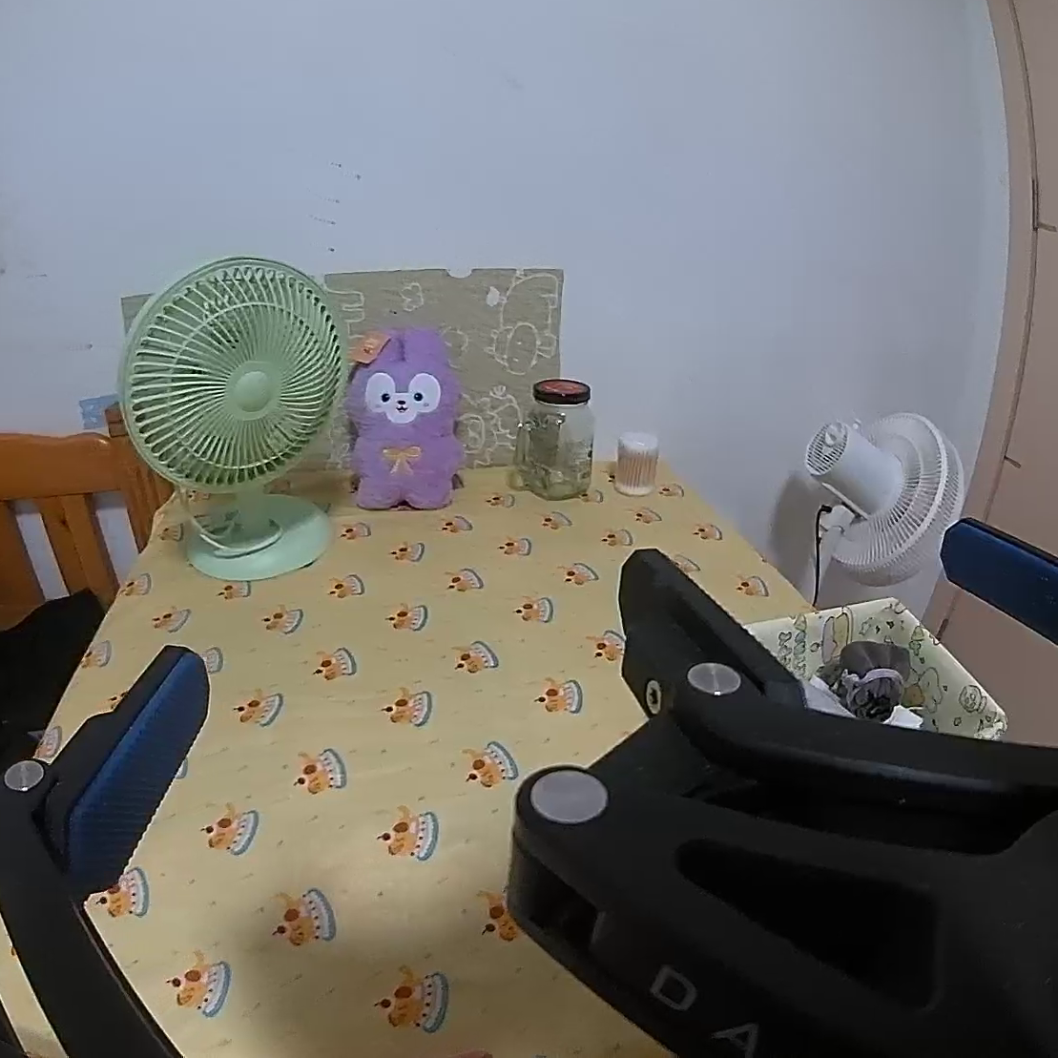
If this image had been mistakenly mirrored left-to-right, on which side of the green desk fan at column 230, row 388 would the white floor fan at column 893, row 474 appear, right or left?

Left.

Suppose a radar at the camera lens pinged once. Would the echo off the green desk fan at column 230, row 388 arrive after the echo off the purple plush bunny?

No.

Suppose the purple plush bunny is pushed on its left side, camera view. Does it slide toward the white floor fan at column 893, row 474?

Yes.

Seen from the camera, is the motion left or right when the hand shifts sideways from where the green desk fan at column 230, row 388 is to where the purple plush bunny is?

Right.

